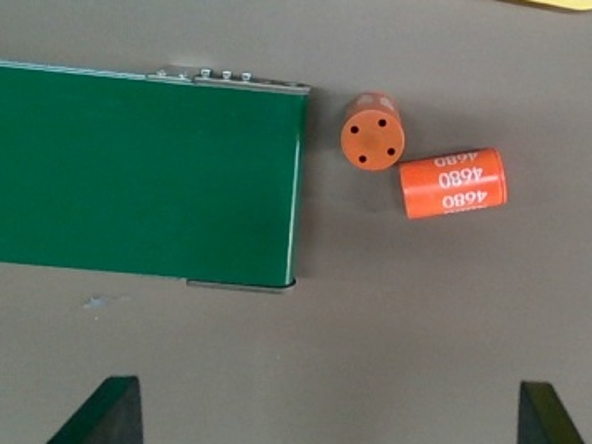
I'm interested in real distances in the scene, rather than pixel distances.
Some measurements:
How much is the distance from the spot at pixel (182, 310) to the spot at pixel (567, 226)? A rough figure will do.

14 in

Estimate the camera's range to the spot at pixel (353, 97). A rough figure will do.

20 in

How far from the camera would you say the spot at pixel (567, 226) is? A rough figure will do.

21 in

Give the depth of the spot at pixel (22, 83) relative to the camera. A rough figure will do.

19 in

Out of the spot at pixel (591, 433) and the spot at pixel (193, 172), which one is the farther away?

the spot at pixel (591, 433)

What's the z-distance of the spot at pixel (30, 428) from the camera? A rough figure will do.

26 in

